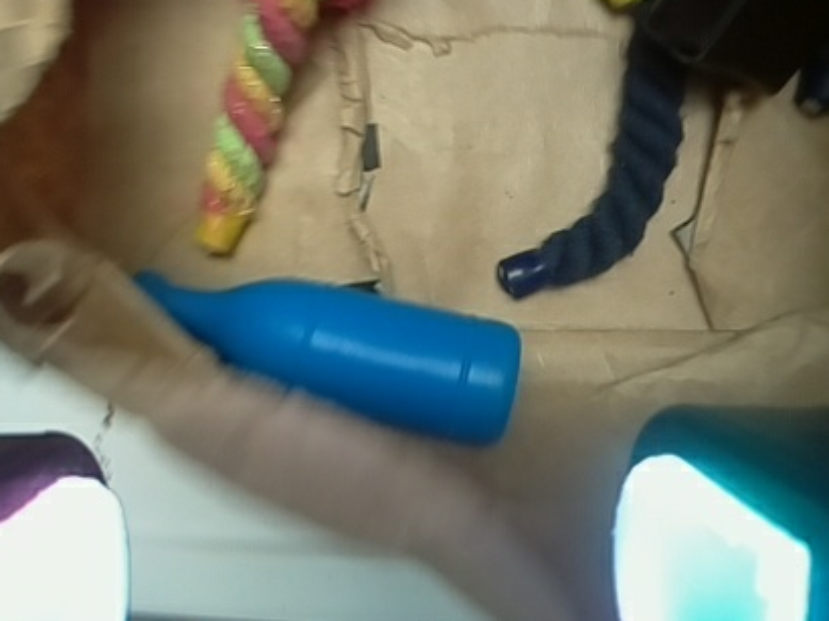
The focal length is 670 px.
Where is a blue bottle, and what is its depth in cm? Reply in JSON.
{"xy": [417, 369], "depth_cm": 16.7}
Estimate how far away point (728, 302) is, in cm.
19.1
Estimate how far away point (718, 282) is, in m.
0.19
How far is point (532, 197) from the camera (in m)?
0.20
